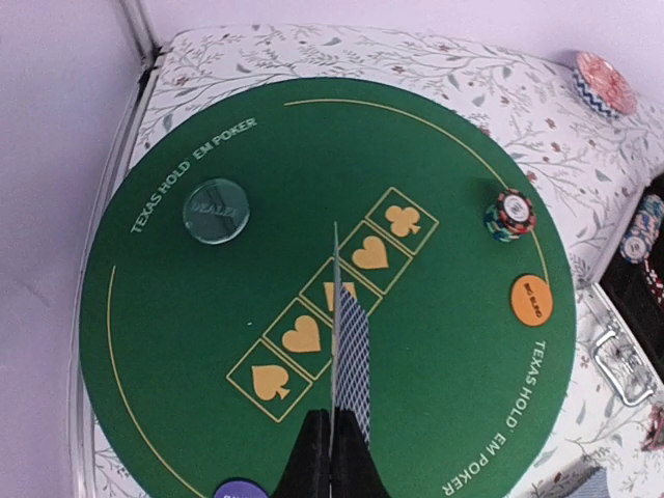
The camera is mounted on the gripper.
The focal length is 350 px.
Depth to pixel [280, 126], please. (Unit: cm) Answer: Pixel [280, 126] sits about 34.4 cm away.
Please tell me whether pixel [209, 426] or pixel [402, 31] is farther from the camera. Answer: Pixel [402, 31], I'd say.
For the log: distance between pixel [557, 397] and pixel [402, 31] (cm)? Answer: I get 47.5 cm.
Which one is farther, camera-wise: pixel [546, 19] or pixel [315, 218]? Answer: It would be pixel [546, 19].
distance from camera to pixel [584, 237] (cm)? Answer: That's 32.8 cm.
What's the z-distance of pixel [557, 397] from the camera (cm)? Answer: Approximately 26.7 cm.
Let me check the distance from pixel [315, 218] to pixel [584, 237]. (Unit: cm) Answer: Somewhere around 30.1 cm.
